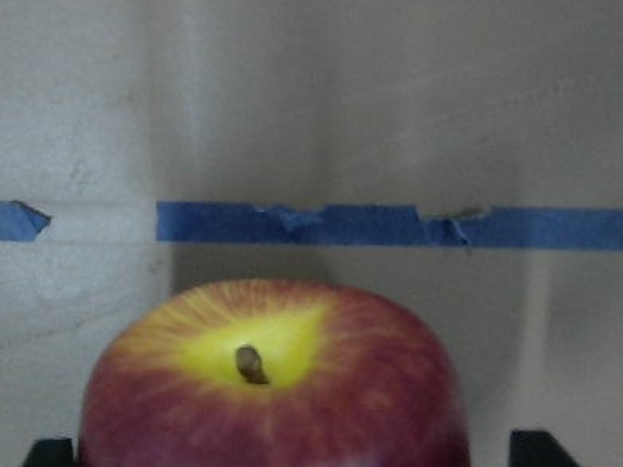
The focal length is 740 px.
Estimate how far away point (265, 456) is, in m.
0.113
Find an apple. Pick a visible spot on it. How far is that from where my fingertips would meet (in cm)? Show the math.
Where the fingertips would meet: pixel (287, 455), depth ≈ 16.0 cm
Apple: pixel (273, 424), depth ≈ 11.7 cm
Ahead = object depth - fingertip depth = 11.7 - 16.0 = -4.3 cm
Right of the fingertips ≈ -0.6 cm
Down from the fingertips ≈ -2.0 cm
Total distance = √(ahead² + right² + down²) = √((-4.3)² + (-0.6)² + (-2.0)²) = 4.8 cm
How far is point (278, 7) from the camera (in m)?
0.152
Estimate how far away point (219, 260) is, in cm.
17.0
